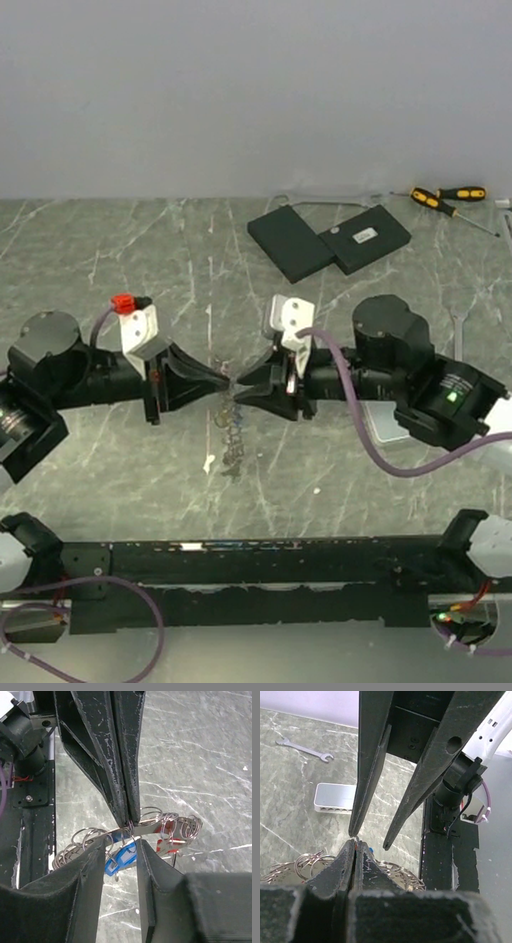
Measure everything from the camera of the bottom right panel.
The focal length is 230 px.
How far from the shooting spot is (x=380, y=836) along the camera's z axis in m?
0.49

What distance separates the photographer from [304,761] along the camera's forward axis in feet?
1.92

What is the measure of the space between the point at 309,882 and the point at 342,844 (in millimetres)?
390

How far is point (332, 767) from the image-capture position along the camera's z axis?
59.1cm

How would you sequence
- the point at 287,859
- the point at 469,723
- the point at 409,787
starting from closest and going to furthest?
the point at 469,723, the point at 409,787, the point at 287,859

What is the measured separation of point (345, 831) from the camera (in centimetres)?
48.3

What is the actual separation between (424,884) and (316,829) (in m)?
0.24

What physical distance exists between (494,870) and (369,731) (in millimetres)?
456

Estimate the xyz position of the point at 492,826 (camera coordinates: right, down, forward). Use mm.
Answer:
(249, 23, 560)

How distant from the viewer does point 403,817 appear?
14.9 cm

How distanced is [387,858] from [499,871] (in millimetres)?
233

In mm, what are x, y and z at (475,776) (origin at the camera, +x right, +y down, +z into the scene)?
(171, -79, 454)

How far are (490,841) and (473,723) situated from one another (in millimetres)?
466

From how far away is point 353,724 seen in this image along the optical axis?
2.500 ft

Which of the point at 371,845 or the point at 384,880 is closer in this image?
the point at 384,880

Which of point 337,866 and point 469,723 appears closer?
point 337,866

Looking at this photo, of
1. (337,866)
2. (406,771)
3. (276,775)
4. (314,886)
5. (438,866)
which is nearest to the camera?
(314,886)

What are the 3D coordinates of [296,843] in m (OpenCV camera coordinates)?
(-0.181, 0.054, 0.446)

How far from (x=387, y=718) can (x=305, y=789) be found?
17.66 inches

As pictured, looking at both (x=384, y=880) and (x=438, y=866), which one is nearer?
(x=384, y=880)

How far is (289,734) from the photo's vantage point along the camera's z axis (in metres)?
0.64

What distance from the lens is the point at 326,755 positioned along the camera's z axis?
1.996ft

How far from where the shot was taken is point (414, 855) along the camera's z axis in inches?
18.91
